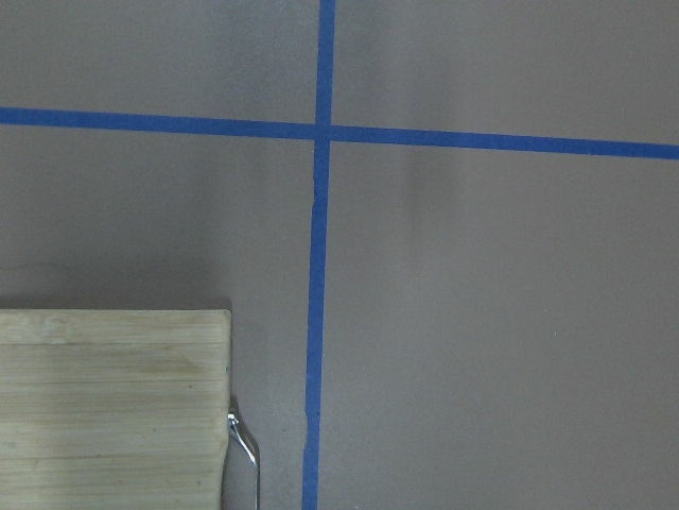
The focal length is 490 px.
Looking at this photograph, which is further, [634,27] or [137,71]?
[634,27]

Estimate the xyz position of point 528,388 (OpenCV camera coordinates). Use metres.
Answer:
(0.131, 0.094, 0.342)

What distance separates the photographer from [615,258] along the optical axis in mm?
347

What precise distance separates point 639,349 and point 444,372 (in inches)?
5.69

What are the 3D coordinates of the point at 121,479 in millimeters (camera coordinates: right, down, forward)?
(-132, 136, 295)

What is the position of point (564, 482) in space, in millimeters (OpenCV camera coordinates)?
(158, 162, 346)

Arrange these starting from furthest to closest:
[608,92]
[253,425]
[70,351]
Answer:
[608,92] > [253,425] > [70,351]

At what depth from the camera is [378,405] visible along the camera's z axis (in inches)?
13.00

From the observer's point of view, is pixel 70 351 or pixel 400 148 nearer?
pixel 70 351

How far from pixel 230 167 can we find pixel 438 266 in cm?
15.3

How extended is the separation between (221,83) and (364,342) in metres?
0.19

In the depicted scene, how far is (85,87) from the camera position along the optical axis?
0.31 metres

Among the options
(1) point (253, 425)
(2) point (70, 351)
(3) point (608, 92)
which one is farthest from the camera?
(3) point (608, 92)

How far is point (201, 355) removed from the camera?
11.77 inches

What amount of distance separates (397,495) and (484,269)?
165 mm

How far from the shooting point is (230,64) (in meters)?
0.32

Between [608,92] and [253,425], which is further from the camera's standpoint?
[608,92]

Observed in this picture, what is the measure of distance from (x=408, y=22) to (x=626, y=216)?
0.20m

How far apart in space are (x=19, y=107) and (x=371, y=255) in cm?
23.9

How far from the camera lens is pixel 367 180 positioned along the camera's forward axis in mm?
327

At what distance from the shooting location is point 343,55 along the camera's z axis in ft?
1.06

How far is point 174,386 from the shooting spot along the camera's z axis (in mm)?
297

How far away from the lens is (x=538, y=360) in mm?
342
